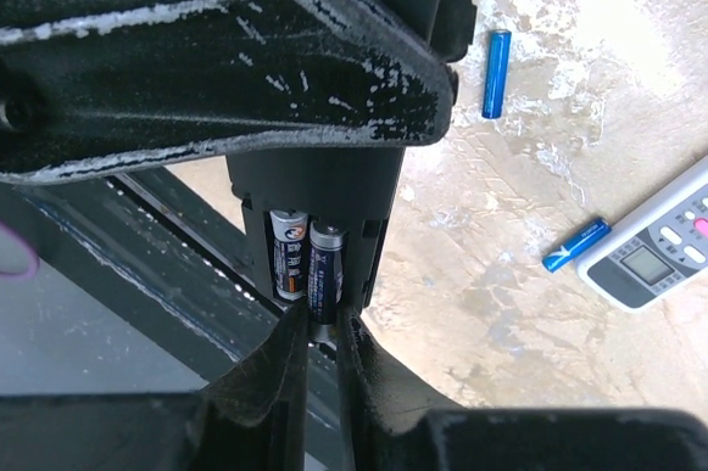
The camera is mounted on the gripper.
When the white remote is moved to the blue battery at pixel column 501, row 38, does it go right or left in the photo? left
To reach the white remote in this image, which way should the blue battery go vertically? down
